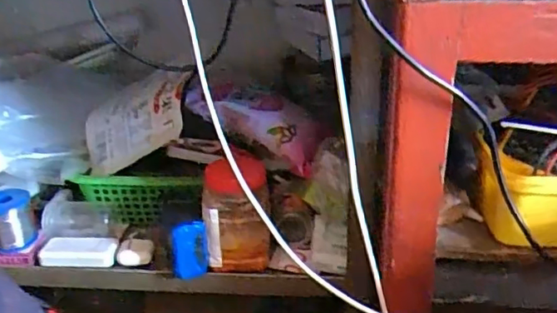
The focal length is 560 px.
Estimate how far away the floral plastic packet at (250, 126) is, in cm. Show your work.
Edges: (191, 80), (315, 152)
True span ≈ 20.1 cm
Span in pixels = √((315 - 191)² + (152 - 80)²) = 143 px
Distance from the camera = focal length · true span / span in pixels = 560 · 20.1 / 143 = 78.7 cm
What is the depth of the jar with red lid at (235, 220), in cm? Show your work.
Edges: (235, 156), (238, 271)
True span ≈ 13.9 cm
Span in pixels = √((238 - 235)² + (271 - 156)²) = 115 px
Distance from the camera = focal length · true span / span in pixels = 560 · 13.9 / 115 = 67.7 cm
